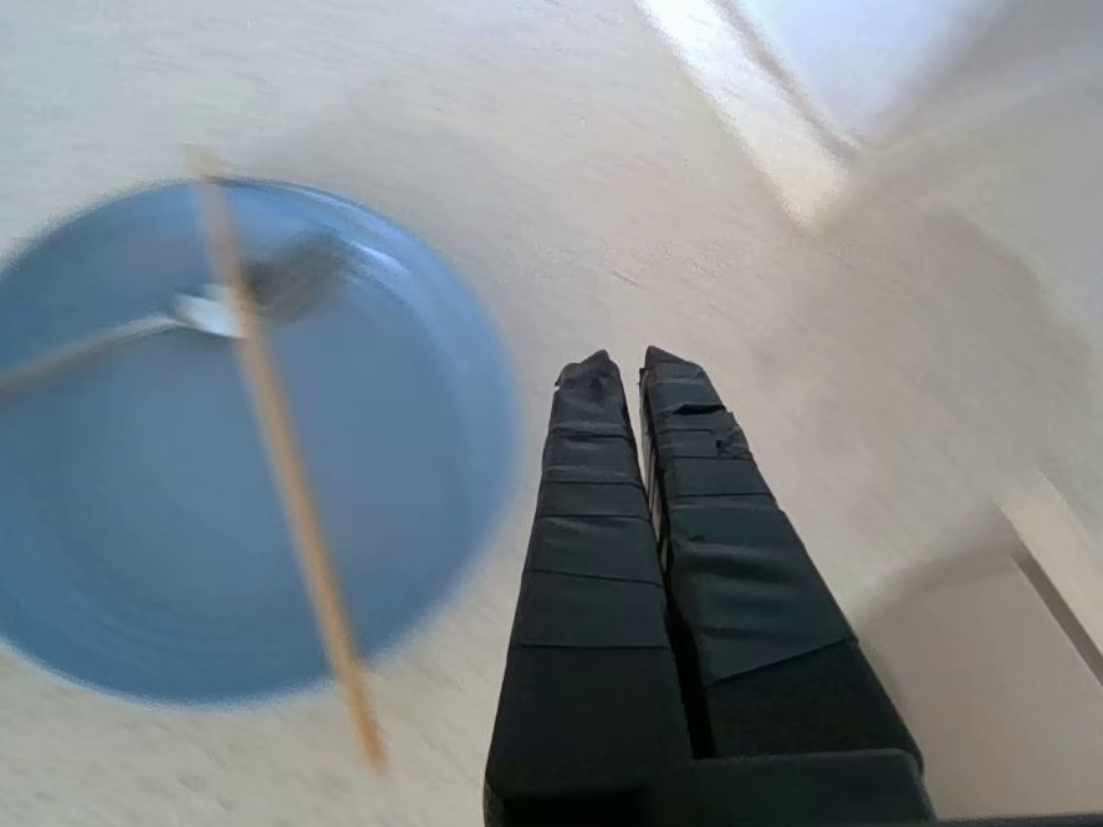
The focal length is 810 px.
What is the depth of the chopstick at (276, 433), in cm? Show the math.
True size ≈ 27.8 cm
Edges: (197, 148), (370, 765)
Size in pixels = √((370 − 197)² + (765 − 148)²) = 641 px
Distance = focal length × true size / size in pixels = 810 × 27.8 / 641 = 35.1 cm
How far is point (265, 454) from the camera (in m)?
0.321
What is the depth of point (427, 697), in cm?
30.8
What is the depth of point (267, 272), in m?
0.343
